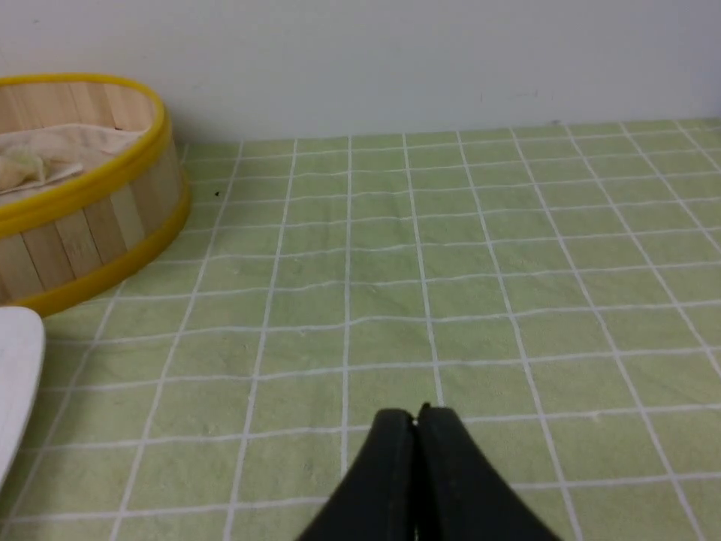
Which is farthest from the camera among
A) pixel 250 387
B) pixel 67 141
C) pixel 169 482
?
pixel 67 141

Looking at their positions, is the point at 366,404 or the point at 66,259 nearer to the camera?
the point at 366,404

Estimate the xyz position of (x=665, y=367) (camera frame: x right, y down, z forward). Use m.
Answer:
(0.156, 0.050, 0.342)

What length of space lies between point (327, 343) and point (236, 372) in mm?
51

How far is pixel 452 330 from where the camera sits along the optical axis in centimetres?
37.9

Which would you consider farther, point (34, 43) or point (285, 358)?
point (34, 43)

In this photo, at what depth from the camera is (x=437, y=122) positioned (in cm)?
60.3

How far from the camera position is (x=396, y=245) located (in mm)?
457

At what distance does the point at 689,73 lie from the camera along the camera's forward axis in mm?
571

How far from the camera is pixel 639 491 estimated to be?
282 millimetres

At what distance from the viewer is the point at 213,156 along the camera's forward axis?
23.46 inches

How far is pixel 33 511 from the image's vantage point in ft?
0.98

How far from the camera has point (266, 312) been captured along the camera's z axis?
405 millimetres

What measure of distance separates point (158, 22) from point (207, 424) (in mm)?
368

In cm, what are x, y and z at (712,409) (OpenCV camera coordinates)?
(16.7, 6.6, 31.6)

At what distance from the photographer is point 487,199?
0.50 m

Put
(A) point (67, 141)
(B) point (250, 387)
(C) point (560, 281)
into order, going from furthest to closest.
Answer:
(A) point (67, 141)
(C) point (560, 281)
(B) point (250, 387)

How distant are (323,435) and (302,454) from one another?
1.4 centimetres

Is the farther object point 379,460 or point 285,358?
point 285,358

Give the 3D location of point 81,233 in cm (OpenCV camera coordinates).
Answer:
(-16.4, -2.2, 41.3)

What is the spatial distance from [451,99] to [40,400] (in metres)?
0.40

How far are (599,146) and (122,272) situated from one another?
38.5cm

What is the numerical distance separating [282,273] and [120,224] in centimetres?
10.4
